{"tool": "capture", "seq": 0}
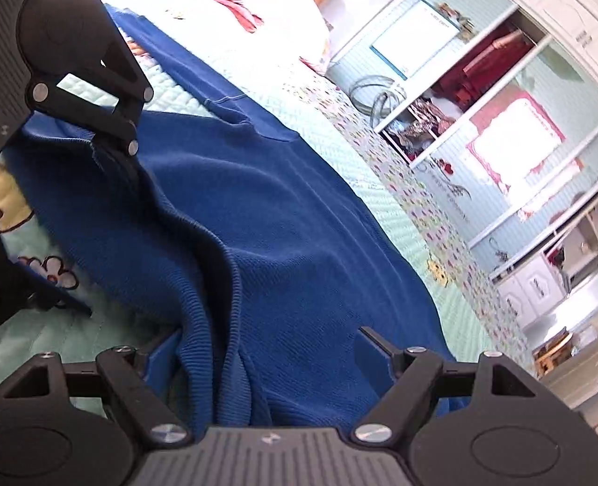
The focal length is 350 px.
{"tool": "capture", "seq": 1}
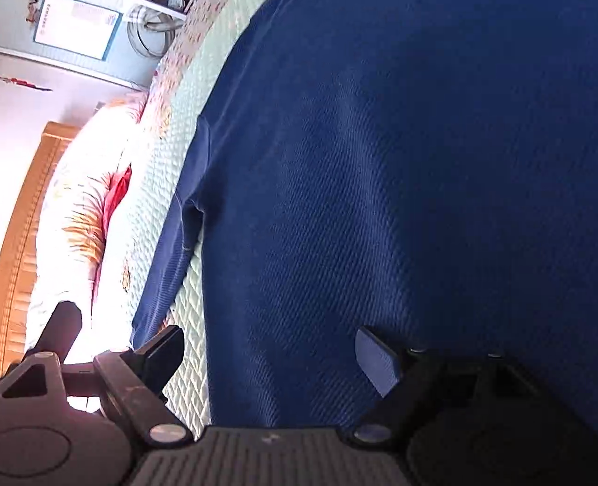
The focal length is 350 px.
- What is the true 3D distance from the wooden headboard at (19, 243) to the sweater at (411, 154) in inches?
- 64.2 in
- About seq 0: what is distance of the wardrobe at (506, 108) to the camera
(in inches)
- 76.1 in
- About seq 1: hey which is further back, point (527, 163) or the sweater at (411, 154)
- The sweater at (411, 154)
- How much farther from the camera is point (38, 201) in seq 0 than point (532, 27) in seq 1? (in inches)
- 2.4 in
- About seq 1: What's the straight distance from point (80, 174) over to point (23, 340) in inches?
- 27.6 in
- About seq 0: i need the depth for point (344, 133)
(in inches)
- 40.2 in
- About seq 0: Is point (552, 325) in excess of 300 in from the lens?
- No
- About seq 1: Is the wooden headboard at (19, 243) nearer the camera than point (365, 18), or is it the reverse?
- Point (365, 18)
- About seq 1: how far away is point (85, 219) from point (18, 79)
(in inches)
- 62.2 in
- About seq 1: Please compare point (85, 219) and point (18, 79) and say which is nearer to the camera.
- Point (85, 219)
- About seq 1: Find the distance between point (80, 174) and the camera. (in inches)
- 41.9 in
